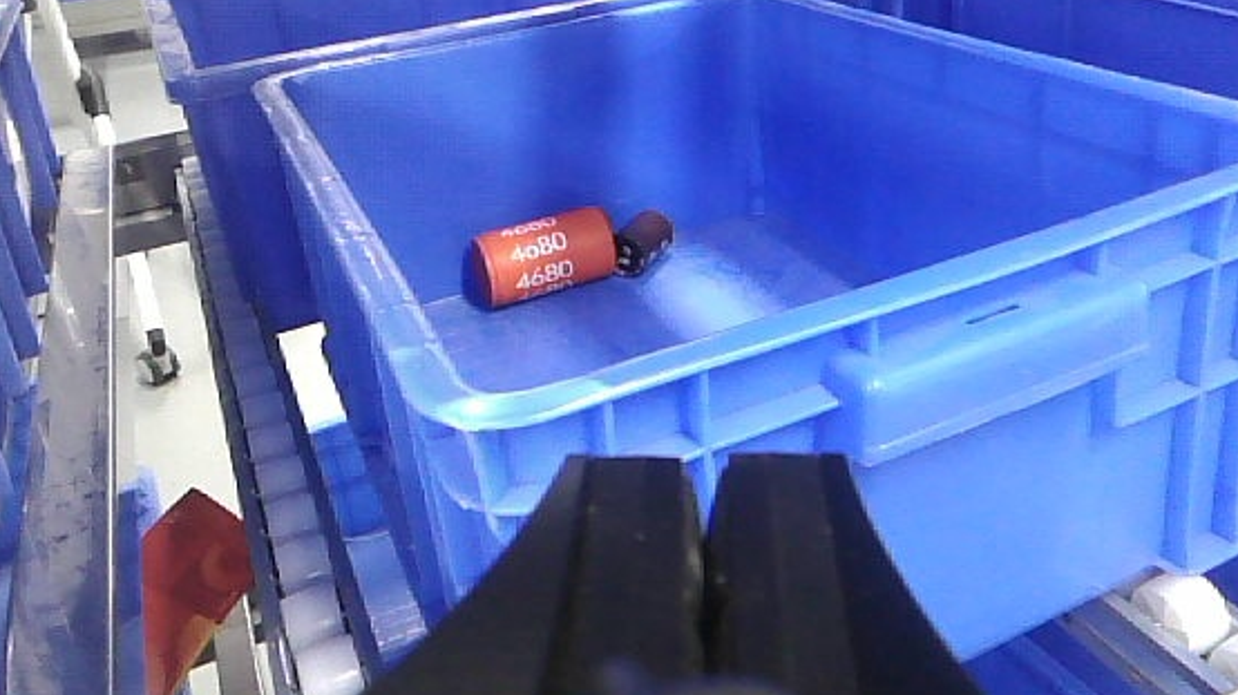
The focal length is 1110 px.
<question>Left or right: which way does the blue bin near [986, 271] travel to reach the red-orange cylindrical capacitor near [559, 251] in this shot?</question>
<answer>left</answer>
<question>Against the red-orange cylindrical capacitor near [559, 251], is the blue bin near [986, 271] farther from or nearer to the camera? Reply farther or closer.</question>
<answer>closer</answer>
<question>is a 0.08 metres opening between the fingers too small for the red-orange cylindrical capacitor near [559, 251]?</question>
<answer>no</answer>
